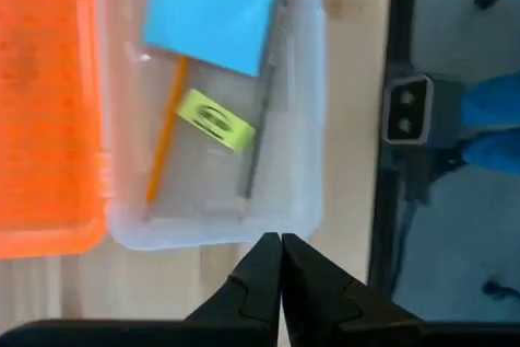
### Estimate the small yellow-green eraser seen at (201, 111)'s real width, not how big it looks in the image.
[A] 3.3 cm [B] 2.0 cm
B

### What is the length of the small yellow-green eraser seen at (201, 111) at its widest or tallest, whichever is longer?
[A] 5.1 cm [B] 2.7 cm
A

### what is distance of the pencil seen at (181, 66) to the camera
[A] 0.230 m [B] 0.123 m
A

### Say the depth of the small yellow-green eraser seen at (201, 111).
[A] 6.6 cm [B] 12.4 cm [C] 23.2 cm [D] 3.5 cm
C

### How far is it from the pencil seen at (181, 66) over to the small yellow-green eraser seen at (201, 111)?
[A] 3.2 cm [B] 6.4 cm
A

